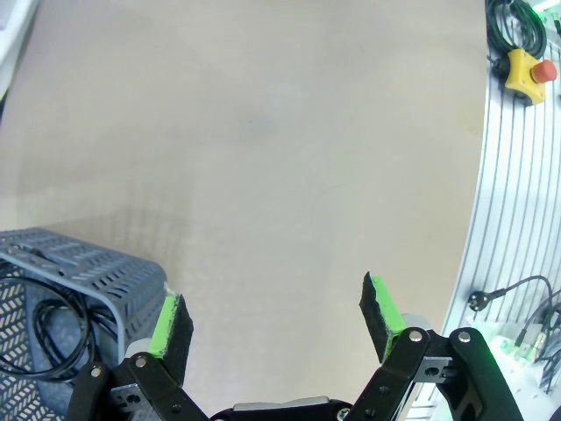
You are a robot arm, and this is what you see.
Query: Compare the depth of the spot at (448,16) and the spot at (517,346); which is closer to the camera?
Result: The spot at (448,16)
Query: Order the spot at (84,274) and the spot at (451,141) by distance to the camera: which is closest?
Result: The spot at (84,274)
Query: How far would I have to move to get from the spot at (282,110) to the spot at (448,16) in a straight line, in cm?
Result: About 23.9 cm
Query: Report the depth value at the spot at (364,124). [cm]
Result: About 30.1 cm
